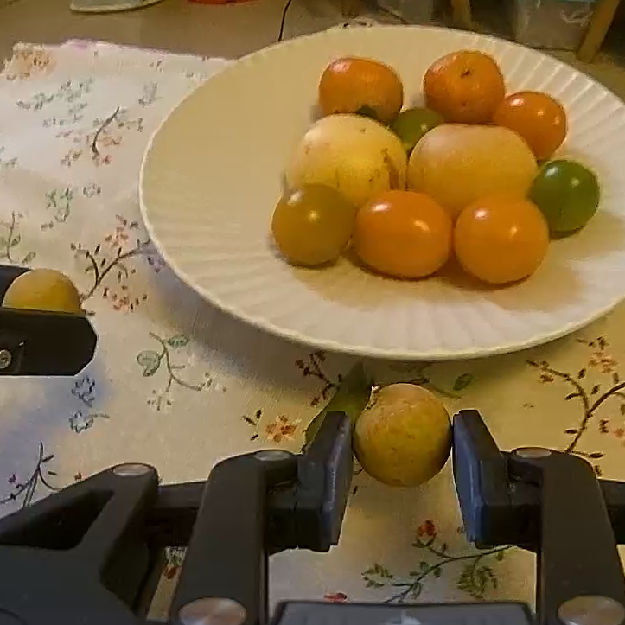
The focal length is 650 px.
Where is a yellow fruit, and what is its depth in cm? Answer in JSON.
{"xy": [404, 435], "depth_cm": 13.4}
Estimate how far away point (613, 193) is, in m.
0.250
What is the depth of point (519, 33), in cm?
107.4
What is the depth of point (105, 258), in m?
0.253
